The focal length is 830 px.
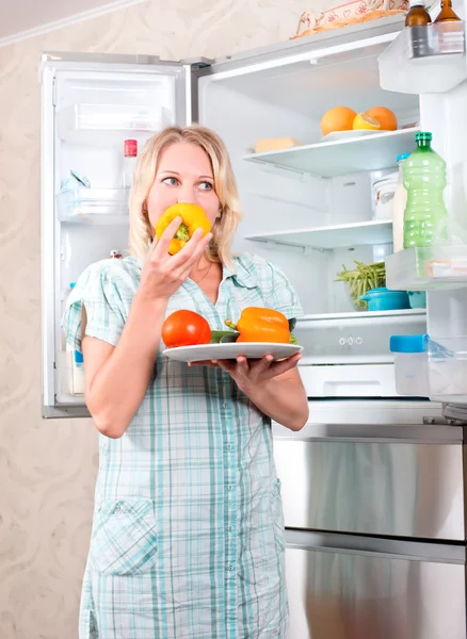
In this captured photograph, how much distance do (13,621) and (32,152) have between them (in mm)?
2000

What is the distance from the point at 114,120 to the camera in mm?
2430

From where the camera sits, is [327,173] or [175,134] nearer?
[175,134]

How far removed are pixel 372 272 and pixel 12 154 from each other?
1.87 meters

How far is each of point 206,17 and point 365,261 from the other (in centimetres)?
122

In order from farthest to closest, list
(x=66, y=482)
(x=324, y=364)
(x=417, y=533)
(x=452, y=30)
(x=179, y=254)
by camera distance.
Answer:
(x=66, y=482)
(x=324, y=364)
(x=417, y=533)
(x=452, y=30)
(x=179, y=254)

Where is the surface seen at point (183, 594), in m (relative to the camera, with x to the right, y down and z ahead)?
(-0.08, 0.42, 1.28)

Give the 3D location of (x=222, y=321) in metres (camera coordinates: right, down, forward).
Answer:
(-0.02, 0.00, 1.41)

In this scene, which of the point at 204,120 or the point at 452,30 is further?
the point at 204,120

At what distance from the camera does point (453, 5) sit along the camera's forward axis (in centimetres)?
174

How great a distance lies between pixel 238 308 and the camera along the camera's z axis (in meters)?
1.42

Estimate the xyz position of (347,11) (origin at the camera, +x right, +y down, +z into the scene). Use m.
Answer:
(0.32, -0.88, 2.37)

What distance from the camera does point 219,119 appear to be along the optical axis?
254 centimetres

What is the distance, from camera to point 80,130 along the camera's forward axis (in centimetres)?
238

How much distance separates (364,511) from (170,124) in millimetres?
1230

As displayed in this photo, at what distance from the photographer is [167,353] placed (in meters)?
1.22

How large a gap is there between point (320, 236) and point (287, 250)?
0.13 m

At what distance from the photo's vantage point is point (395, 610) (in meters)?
2.03

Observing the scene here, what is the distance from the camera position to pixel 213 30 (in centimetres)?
316

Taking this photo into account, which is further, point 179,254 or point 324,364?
point 324,364

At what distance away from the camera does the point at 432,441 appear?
2025mm

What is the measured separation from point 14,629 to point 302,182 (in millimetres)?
2246

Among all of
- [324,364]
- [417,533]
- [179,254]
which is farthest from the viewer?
[324,364]
